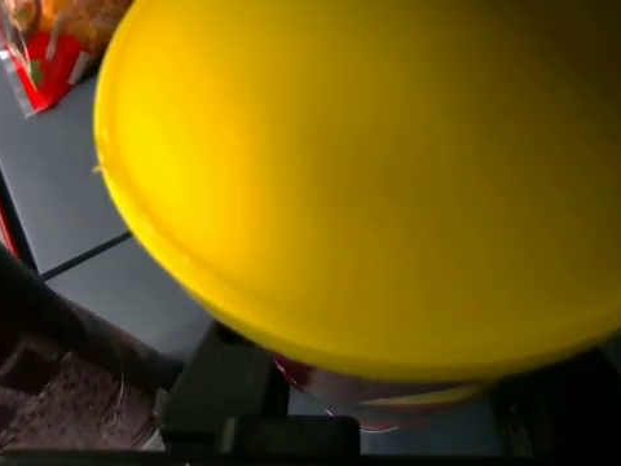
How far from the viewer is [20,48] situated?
37.3cm

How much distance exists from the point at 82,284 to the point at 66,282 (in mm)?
11

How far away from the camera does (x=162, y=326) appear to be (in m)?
0.296

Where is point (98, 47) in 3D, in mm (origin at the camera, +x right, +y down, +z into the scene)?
(-188, -166, 399)

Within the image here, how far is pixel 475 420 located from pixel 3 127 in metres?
0.430

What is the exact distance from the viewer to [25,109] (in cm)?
39.9

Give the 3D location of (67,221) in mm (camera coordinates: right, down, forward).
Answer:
(-182, -8, 339)

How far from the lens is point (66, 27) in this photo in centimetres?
37.8

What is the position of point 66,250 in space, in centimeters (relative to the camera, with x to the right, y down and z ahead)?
(-17.6, 1.3, 32.7)

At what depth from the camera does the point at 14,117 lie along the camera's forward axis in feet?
1.295

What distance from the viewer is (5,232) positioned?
0.335 metres

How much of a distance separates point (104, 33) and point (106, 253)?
20.6 cm

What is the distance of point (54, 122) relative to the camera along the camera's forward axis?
39.2cm

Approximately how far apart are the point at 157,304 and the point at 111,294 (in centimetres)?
3.3

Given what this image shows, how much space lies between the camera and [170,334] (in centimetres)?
29.3

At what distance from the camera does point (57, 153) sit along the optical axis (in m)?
0.373
